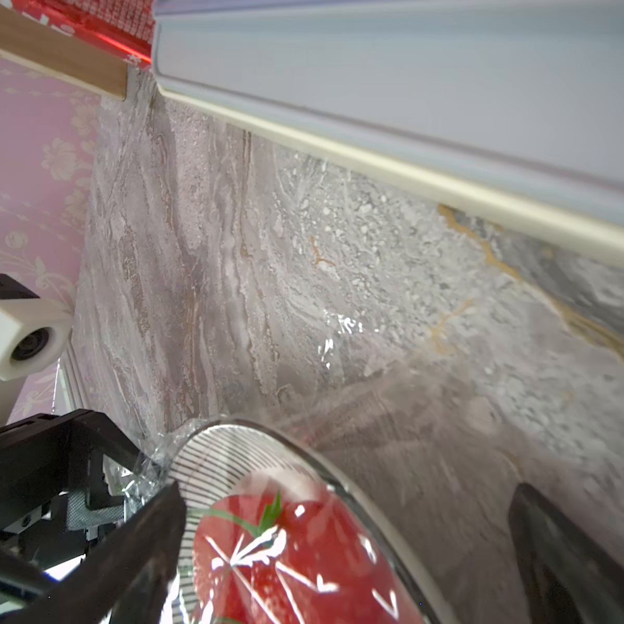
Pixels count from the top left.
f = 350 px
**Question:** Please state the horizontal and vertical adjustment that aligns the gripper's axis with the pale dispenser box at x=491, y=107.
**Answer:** 2.0 cm right, 8.9 cm up

